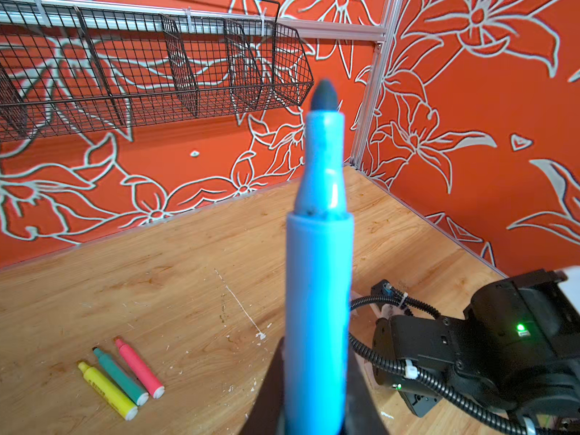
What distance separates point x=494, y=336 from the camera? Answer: Looks like 0.197 m.
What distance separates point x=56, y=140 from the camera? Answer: Looks like 0.470 m.
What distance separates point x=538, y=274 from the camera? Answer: Looks like 0.192 m.
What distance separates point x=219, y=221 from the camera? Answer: Looks like 0.638 m.
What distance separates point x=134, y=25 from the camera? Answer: Looks like 0.406 m.
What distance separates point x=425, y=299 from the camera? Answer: Looks like 0.500 m.
